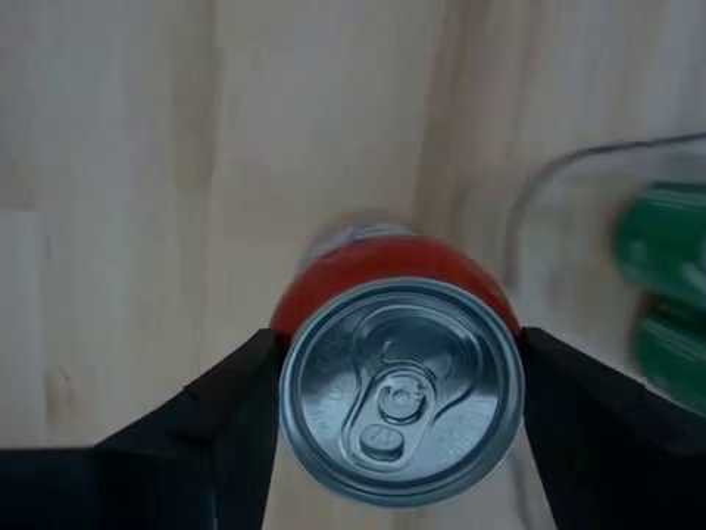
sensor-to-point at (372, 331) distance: 10 centimetres
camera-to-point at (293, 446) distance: 10 centimetres
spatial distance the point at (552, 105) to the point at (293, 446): 24 centimetres
